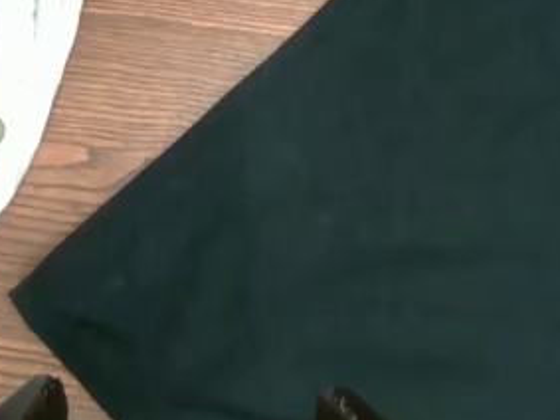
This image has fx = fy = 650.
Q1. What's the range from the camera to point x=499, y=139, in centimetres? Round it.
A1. 43 cm

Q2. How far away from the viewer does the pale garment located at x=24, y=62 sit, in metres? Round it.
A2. 0.35 m

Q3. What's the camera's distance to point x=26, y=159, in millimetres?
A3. 363 mm

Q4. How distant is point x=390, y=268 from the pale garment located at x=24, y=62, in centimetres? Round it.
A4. 25 cm

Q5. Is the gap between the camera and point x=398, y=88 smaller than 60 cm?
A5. yes

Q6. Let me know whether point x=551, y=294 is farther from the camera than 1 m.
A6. no

